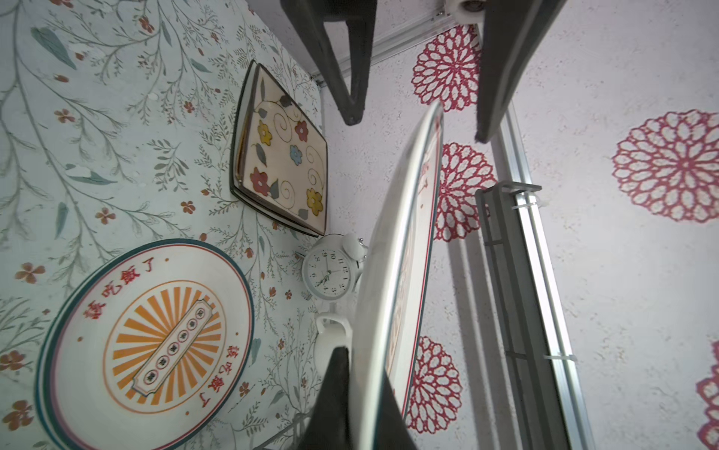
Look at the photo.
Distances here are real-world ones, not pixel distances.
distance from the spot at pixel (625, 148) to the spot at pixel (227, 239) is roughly 66.1 centimetres
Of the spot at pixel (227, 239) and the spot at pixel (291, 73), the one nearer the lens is the spot at pixel (227, 239).
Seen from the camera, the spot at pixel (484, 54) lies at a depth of 9.7 centimetres.
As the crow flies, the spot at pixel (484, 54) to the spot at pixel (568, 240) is 48.2 centimetres.
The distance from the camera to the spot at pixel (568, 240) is 44.2 centimetres.
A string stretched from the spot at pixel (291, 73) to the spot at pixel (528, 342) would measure 64.6 centimetres.
